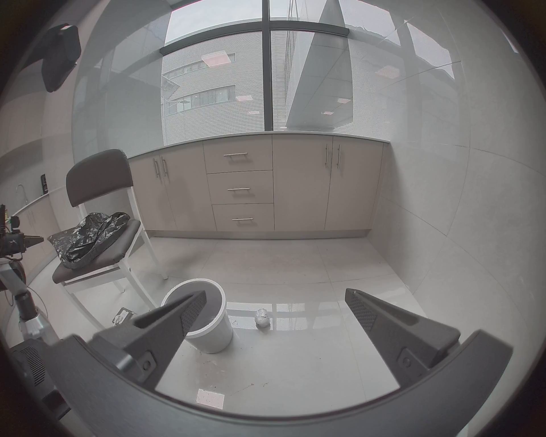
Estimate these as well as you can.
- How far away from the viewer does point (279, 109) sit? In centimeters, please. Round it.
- Around 114 cm.
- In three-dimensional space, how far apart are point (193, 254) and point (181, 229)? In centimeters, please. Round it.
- About 27 cm, straight-line.
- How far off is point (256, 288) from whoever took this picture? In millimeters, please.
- Approximately 761 mm.
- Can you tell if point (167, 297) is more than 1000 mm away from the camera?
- No
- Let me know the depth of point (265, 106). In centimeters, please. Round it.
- It's about 108 cm away.
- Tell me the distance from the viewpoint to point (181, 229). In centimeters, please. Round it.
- Roughly 112 cm.
